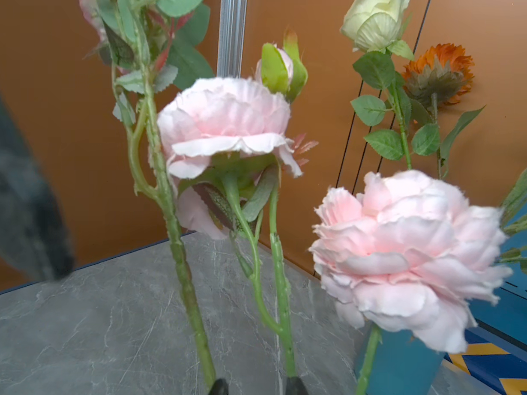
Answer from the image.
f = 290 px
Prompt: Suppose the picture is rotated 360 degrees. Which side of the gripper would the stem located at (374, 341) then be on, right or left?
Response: right

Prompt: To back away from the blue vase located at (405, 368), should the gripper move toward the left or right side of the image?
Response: left

